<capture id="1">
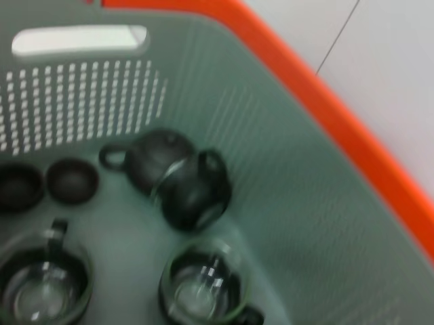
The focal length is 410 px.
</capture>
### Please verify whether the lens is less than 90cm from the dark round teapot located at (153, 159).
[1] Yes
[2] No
[1]

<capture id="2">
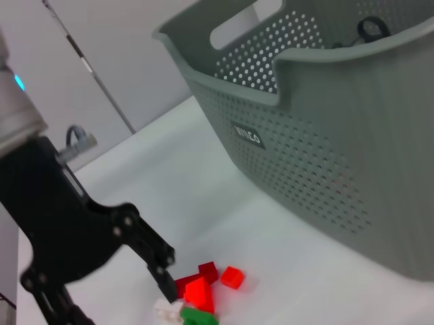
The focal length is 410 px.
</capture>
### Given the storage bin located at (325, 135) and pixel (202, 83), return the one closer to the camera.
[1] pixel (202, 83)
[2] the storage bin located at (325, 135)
[2]

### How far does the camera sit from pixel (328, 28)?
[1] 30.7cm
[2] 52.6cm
[2]

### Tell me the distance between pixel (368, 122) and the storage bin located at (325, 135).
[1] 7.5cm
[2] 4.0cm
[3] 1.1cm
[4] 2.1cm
[2]

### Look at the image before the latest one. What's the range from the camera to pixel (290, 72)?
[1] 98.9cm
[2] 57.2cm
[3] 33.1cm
[3]

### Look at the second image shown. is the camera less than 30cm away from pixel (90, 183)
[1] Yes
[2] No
[2]

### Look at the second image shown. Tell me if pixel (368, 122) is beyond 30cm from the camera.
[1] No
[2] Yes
[1]

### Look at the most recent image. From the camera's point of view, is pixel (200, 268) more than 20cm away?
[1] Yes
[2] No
[1]

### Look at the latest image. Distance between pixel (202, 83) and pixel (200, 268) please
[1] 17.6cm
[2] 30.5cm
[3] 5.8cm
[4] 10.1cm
[1]

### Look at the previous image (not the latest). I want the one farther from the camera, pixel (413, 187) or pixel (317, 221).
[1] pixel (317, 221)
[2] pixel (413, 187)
[1]

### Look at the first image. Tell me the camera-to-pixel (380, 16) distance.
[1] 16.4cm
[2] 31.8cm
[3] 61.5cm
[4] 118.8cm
[2]

